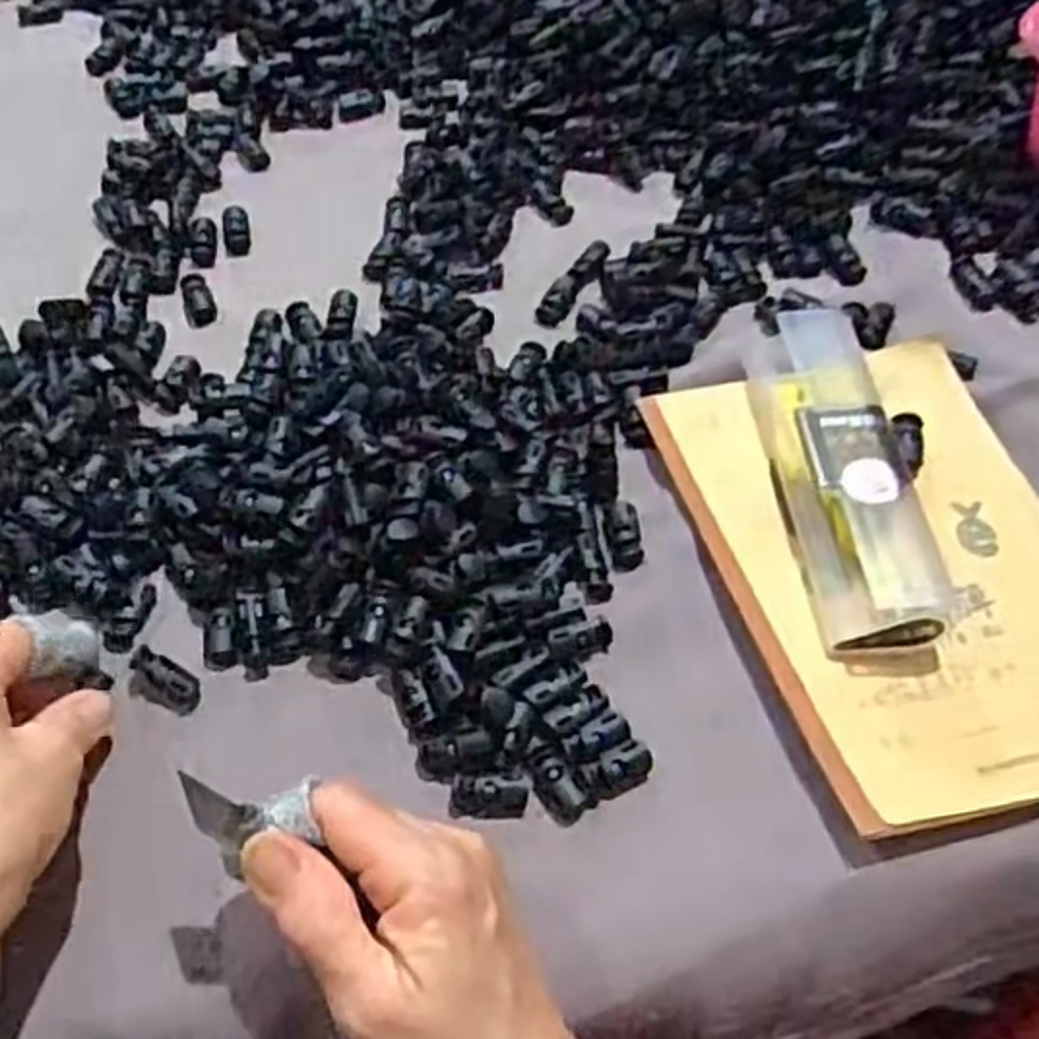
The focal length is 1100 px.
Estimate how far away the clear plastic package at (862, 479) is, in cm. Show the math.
Endpoints: (790, 309), (894, 650)
Actual size ≈ 14.6 cm
Apparent size = √((894 − 790)² + (650 − 309)²) = 357 px
Depth = focal length × actual size / apparent size = 1100 × 14.6 / 357 = 45.0 cm
